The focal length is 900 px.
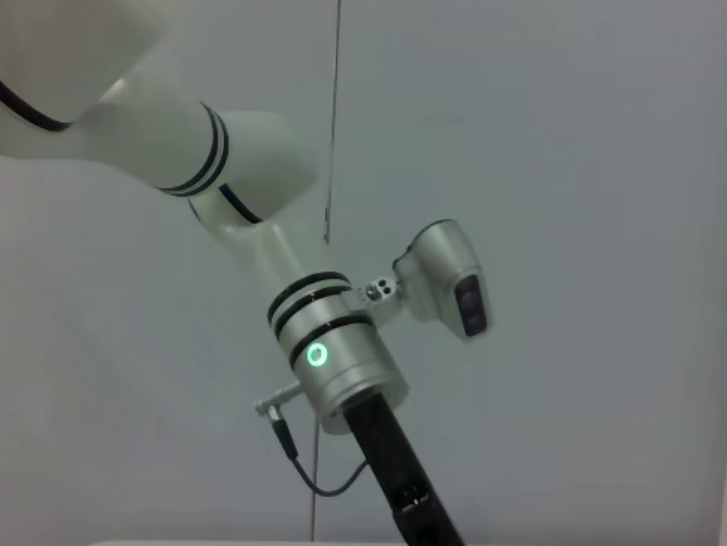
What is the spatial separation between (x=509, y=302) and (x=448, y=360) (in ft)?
0.249

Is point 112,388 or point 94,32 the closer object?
point 94,32

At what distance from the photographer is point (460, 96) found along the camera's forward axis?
31.40 inches

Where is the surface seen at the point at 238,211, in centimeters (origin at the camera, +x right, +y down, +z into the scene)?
(-7.8, -3.8, 55.8)

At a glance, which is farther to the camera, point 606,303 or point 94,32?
point 606,303

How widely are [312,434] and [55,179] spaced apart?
0.311 m

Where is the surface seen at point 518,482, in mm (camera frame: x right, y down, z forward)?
(141, 191, 826)

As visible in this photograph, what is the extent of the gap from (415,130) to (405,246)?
10.2cm

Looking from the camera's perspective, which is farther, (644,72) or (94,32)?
(644,72)

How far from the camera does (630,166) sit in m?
0.823

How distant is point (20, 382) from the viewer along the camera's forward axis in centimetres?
76.8

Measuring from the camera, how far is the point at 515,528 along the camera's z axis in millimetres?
828

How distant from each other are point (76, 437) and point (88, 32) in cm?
48.7

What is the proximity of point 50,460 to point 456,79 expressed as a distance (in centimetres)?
48.2

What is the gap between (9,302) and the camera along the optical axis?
76.2 centimetres

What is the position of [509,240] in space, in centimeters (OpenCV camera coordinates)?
(13.1, -2.9, 81.2)

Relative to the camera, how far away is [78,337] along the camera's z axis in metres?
0.770

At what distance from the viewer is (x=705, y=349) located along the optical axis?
33.09 inches

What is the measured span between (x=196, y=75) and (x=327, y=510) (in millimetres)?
398

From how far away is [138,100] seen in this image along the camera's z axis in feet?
1.500

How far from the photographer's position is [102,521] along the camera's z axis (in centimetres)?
78.3
